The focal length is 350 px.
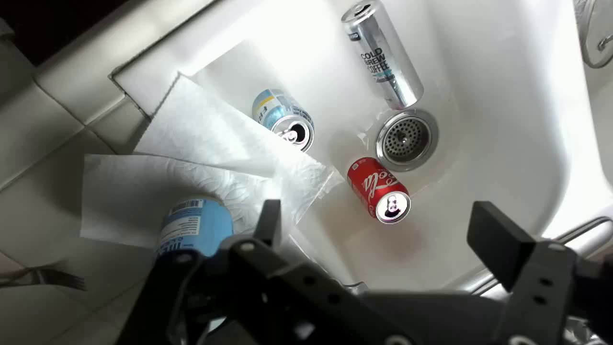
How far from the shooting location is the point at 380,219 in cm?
54.1

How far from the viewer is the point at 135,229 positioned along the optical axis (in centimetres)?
35.0

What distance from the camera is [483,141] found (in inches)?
23.82

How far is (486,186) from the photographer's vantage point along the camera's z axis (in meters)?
0.622

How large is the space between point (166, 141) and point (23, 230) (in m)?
0.167

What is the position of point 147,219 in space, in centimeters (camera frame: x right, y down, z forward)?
(-16.0, 4.5, 34.9)

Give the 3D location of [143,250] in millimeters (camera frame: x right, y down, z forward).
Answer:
(-179, 83, 381)

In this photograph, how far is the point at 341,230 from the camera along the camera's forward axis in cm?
66.4

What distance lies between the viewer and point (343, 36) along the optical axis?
0.501 meters

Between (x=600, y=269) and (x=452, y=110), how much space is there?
20.85 inches

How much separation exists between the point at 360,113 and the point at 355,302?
504 millimetres

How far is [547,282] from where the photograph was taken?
9.1cm

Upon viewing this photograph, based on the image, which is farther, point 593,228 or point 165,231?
point 593,228

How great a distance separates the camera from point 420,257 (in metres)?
0.631

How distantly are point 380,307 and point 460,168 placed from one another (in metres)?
0.621

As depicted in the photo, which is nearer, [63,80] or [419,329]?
[419,329]

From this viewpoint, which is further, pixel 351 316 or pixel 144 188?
pixel 144 188

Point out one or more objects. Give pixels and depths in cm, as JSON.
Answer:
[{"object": "silver can", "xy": [383, 57], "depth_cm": 49.3}]
